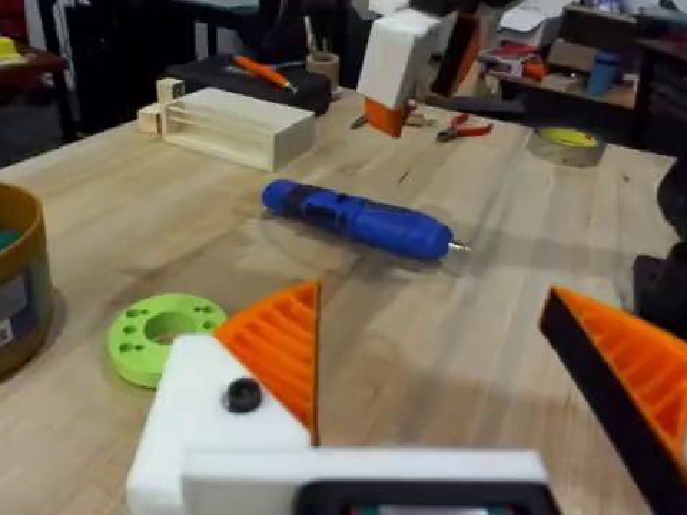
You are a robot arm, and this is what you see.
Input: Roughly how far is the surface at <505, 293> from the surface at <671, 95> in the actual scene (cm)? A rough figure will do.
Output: That's roughly 129 cm.
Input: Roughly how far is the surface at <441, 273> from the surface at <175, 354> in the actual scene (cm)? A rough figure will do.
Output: That's roughly 40 cm.
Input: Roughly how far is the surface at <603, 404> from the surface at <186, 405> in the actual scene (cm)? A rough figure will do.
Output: That's roughly 10 cm.
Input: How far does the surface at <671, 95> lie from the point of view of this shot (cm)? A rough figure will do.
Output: The depth is 146 cm.
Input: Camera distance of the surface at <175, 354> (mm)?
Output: I'd say 143 mm.
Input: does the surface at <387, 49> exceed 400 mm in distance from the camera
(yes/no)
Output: No.
